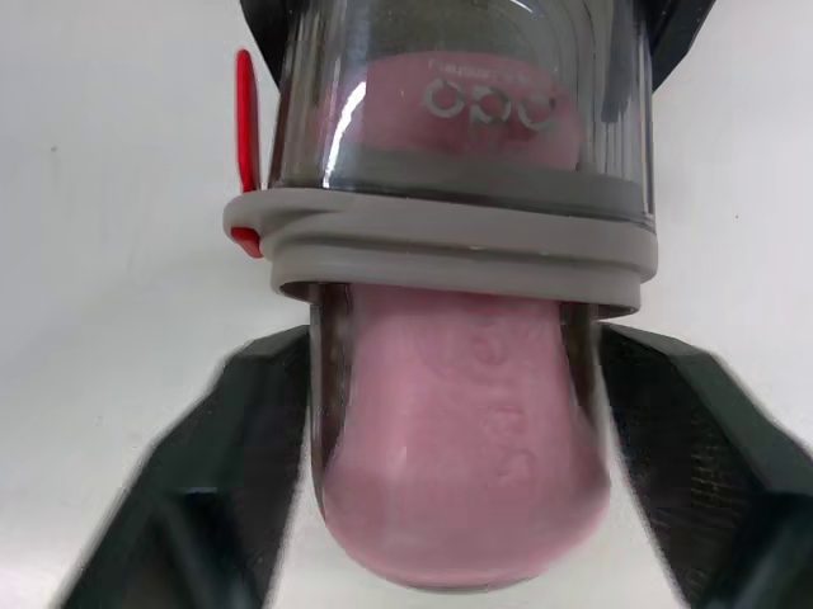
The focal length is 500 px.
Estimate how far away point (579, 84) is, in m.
0.079
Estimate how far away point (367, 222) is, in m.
0.071
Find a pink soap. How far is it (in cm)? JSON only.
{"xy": [457, 443], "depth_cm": 7.7}
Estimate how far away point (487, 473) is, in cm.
7.7
